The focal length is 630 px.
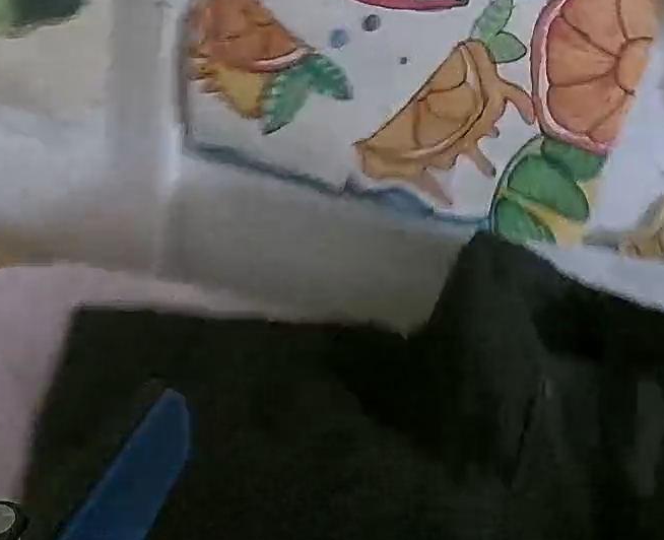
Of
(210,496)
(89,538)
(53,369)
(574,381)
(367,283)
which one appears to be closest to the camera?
(89,538)

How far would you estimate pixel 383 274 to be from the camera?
0.42 metres

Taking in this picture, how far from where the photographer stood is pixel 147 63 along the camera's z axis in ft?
1.15

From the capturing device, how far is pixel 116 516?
87 millimetres

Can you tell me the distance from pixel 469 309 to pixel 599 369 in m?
0.10

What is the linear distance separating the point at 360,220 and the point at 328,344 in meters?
0.09

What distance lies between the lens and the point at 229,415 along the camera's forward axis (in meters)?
0.30

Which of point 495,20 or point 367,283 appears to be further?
point 367,283

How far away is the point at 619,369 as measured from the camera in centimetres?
34.6

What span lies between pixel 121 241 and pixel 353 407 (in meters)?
0.22

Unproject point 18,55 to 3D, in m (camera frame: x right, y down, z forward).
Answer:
(-0.216, -0.134, 0.361)

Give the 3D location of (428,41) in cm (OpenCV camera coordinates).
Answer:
(5.0, -12.3, 31.5)

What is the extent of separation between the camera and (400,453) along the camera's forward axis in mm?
302

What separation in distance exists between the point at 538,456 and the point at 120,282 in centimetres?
26.7

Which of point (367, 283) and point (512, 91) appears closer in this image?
point (512, 91)

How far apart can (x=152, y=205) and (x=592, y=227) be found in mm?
295

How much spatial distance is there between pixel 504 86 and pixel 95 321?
26.0cm

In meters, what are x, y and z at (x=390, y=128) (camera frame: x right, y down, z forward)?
(0.032, -0.080, 0.345)

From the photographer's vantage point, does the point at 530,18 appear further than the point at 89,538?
Yes

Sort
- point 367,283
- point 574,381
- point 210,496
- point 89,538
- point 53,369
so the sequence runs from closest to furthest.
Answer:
point 89,538
point 210,496
point 53,369
point 574,381
point 367,283

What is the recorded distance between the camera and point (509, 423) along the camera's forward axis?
1.044ft

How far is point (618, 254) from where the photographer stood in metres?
0.39

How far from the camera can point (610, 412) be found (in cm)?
33.6
